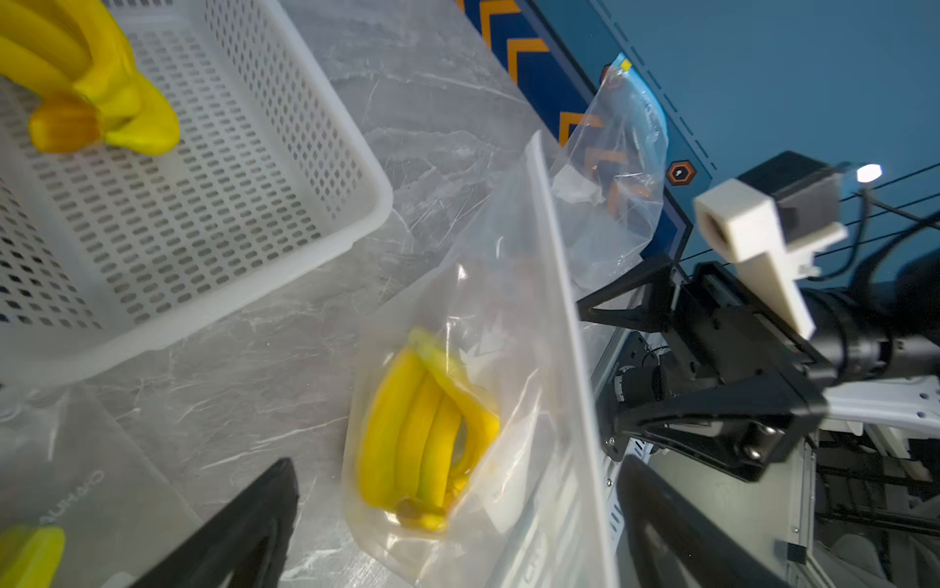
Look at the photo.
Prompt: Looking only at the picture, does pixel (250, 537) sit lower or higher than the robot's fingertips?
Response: In the picture, pixel (250, 537) appears lower than the robot's fingertips.

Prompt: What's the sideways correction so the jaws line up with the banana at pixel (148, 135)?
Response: Measured left/right from the fingertips, the banana at pixel (148, 135) sits 25.5 centimeters left.

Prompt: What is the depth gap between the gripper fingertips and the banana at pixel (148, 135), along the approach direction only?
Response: The banana at pixel (148, 135) lies ahead of the gripper tips, along the gripper axis, by 23.1 centimeters.

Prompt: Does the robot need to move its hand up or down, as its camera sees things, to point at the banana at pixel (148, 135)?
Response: For the fingers to point right at the banana at pixel (148, 135), the wrist-cam view says move up.

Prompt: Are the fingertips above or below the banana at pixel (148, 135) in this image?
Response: The fingertips appear below the banana at pixel (148, 135) in the image.

